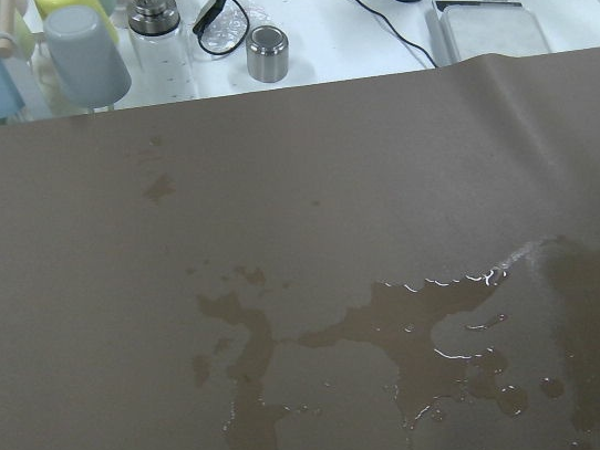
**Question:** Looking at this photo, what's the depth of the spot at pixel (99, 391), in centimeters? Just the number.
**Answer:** 39.3

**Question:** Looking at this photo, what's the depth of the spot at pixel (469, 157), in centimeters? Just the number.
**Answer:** 52.7

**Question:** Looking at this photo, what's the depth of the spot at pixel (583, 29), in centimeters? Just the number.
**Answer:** 81.0

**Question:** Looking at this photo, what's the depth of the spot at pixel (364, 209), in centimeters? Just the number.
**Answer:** 48.9

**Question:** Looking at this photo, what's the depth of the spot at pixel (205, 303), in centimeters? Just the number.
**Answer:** 43.3

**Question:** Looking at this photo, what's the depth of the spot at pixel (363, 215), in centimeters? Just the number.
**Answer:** 48.6

